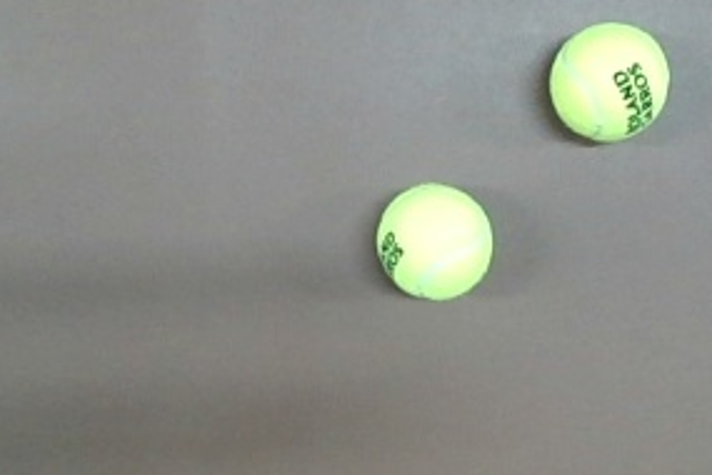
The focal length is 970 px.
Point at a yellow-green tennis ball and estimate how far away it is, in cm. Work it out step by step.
Pixel: (438, 243)
Edge pixels: (434, 183), (434, 298)
Apparent span = 298 − 183 = 115 px
Physical span ≈ 6.7 cm
Depth = focal length × physical span / apparent span = 970 × 6.7 / 115 = 56.5 cm
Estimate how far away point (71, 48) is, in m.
0.591
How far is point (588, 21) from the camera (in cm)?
59.2
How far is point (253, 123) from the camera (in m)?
0.599
